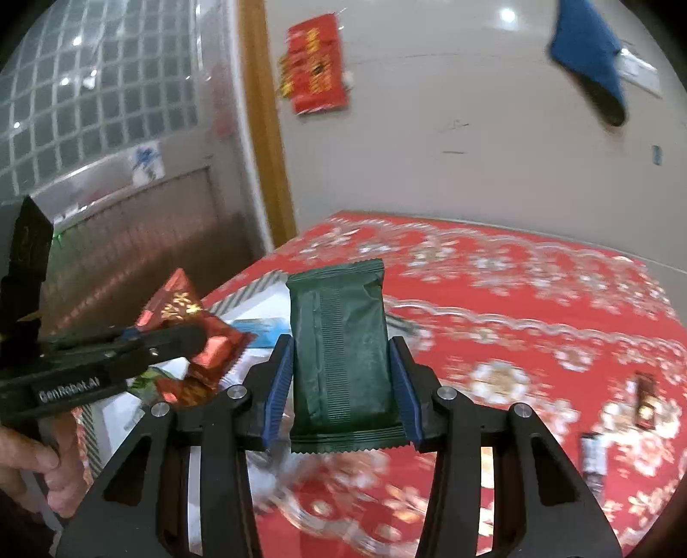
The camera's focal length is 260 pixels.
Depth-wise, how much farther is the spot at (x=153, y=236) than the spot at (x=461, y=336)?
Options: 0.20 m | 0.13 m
0.20 m
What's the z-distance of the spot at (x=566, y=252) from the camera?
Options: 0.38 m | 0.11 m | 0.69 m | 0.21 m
0.38 m
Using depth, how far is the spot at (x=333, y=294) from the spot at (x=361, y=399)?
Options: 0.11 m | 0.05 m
0.05 m
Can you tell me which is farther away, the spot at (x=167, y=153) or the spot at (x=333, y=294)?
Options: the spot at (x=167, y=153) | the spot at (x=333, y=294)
the spot at (x=167, y=153)
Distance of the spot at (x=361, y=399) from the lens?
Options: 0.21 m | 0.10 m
0.10 m
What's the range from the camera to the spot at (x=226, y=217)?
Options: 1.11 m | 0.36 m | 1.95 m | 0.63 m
0.63 m
